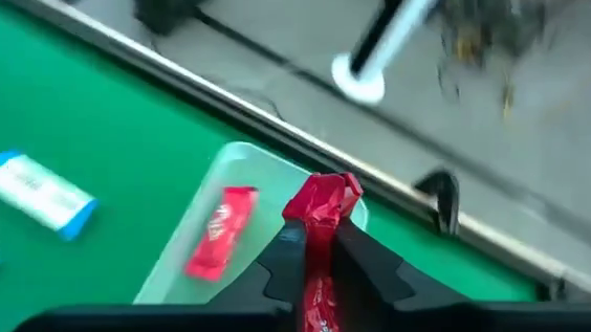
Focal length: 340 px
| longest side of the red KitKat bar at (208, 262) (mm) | 86 |
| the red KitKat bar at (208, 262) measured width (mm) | 26 |
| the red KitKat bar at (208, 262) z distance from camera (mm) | 266 |
